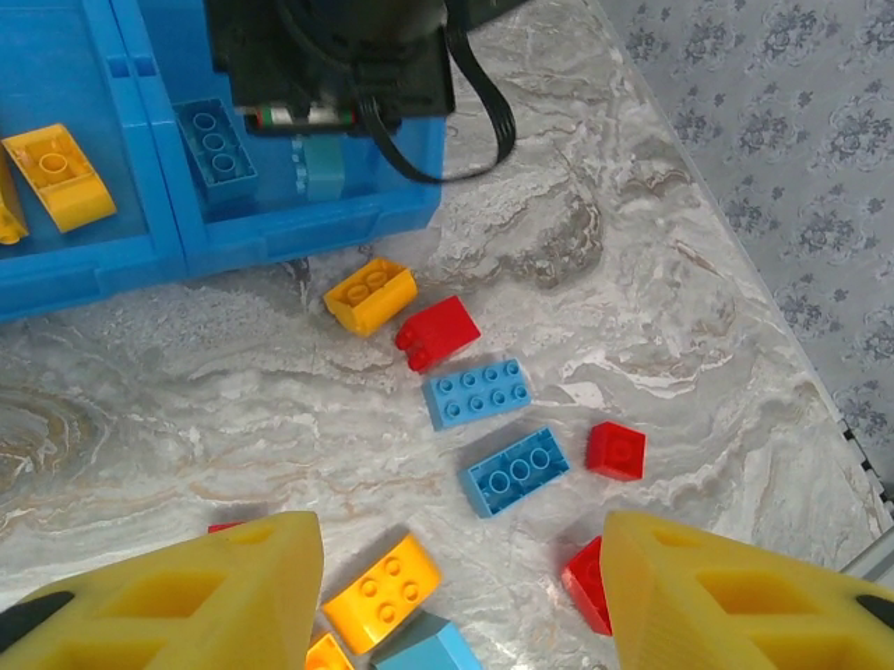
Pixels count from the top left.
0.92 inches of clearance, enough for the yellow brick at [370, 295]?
no
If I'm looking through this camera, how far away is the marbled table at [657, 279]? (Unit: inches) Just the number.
18
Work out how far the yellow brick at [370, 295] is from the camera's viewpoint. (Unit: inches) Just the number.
13
